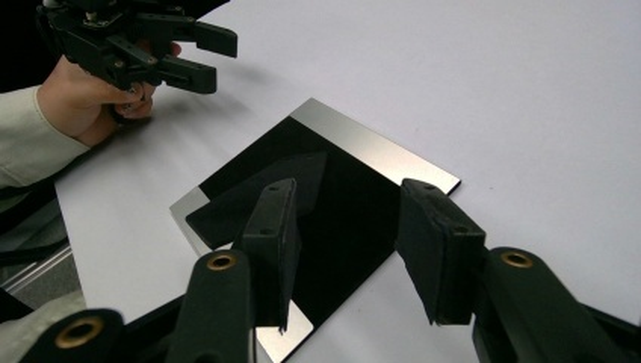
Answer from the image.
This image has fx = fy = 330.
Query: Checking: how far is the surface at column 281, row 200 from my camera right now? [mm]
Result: Its depth is about 90 millimeters.
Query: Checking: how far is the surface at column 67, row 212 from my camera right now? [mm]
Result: Its depth is about 296 millimeters.
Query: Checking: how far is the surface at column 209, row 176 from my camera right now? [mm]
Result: Its depth is about 280 millimeters.
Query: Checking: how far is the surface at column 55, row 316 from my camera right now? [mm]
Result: Its depth is about 321 millimeters.
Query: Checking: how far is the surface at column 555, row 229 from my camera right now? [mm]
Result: Its depth is about 183 millimeters.
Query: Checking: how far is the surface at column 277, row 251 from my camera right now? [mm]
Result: Its depth is about 73 millimeters.
